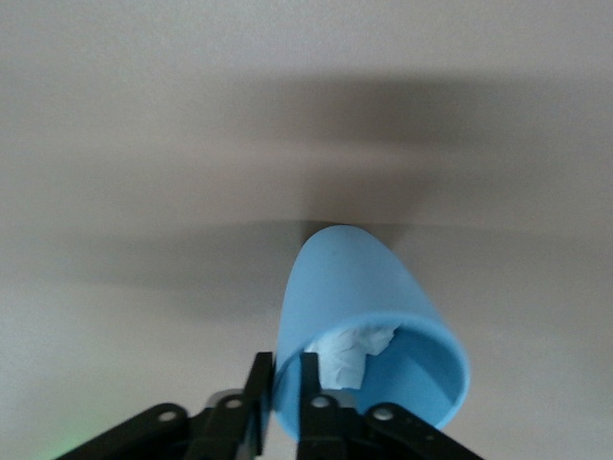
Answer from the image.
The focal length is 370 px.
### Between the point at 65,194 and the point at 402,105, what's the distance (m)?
0.211

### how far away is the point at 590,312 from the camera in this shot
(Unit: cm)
26.2

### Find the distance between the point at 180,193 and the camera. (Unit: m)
0.228

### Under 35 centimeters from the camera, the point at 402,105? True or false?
True

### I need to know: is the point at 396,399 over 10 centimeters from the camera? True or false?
True

